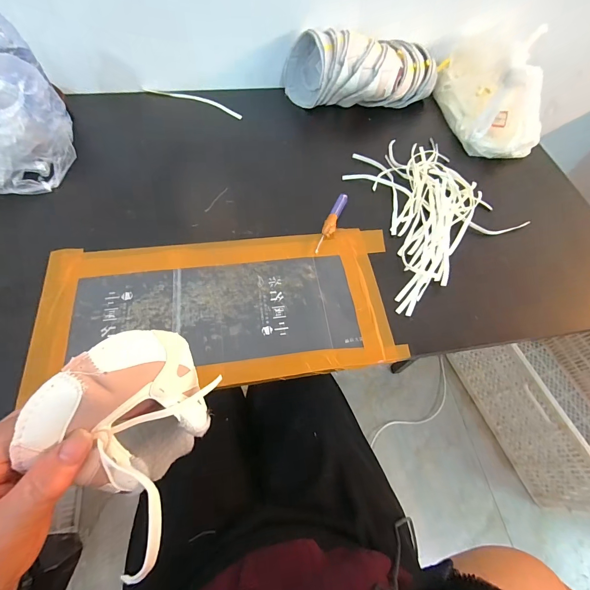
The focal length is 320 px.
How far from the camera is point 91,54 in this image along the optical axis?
1.874ft

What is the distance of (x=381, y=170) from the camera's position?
1.810 feet

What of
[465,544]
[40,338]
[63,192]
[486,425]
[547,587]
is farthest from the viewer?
[486,425]

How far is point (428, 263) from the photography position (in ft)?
1.50

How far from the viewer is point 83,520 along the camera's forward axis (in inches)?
34.90

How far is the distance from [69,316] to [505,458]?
1298 millimetres

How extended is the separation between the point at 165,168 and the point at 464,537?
1.23 meters

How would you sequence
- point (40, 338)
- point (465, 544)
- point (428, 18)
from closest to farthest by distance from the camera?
point (40, 338) < point (428, 18) < point (465, 544)

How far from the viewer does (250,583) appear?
0.896ft

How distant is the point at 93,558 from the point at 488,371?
1359 mm

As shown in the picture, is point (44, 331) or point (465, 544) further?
point (465, 544)

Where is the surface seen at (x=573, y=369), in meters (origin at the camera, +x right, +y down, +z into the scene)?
(1.042, 0.278, 1.183)

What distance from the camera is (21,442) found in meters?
0.18

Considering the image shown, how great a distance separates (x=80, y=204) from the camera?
18.62 inches

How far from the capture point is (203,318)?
401mm

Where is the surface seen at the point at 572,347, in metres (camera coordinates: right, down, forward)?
(1.023, 0.192, 1.166)

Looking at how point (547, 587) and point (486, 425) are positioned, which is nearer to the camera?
point (547, 587)

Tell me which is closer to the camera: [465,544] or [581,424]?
[465,544]

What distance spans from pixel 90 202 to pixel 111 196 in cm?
3.1

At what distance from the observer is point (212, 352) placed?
14.98 inches

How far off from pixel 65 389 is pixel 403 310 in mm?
371

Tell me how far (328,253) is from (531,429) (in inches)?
41.93

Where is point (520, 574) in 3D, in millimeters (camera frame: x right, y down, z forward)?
(177, 219, 248)
